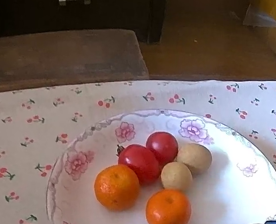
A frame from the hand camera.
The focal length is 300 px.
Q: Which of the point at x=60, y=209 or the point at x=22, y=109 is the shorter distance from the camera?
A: point at x=60, y=209
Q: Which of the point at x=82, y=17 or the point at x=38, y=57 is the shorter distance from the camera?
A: point at x=38, y=57
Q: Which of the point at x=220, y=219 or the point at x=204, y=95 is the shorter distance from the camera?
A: point at x=220, y=219
